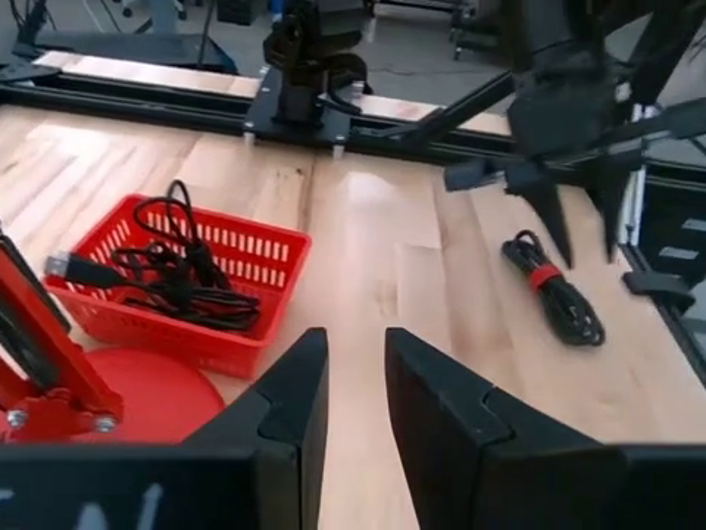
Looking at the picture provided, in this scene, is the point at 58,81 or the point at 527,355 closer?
the point at 527,355

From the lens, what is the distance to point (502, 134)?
62.7 cm

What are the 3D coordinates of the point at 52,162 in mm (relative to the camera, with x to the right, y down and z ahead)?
(-310, -106, 467)

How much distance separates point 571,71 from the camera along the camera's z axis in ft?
1.033

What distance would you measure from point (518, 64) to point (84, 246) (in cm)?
32.4

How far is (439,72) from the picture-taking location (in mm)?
3024

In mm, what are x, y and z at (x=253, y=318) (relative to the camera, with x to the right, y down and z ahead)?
(-69, 37, 327)

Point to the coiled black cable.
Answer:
(553, 287)

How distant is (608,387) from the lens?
364mm

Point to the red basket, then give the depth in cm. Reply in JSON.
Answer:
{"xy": [187, 287], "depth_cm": 31.2}

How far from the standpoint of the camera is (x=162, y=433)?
24.9 cm

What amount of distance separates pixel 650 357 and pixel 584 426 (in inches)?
4.20

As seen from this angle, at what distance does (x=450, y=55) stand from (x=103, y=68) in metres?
3.106

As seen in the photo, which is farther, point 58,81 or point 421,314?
point 58,81

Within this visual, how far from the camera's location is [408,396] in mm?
88

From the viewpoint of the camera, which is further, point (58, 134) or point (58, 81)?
point (58, 81)

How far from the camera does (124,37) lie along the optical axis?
1164 mm

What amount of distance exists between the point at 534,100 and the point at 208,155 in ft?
1.126

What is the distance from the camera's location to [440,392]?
75 mm
